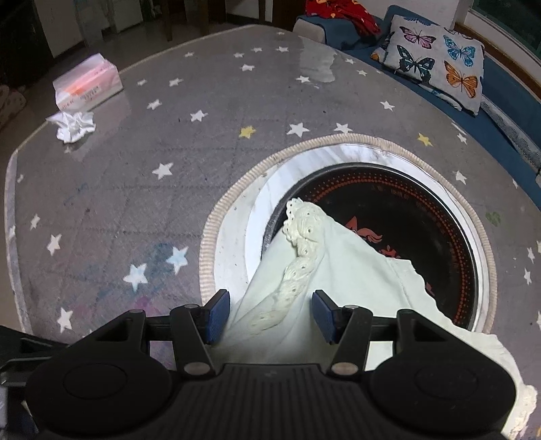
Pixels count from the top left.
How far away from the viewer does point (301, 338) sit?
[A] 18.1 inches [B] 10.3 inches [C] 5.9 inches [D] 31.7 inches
[C]
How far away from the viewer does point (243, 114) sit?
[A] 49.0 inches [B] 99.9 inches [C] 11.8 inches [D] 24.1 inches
[C]
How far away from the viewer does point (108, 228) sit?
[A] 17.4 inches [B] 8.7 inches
[B]
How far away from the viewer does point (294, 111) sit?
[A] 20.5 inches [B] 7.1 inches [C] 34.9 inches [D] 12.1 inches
[D]
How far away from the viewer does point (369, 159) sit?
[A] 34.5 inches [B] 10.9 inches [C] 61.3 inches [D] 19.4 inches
[B]
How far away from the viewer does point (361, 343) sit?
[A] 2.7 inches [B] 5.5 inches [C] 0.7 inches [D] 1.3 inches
[A]
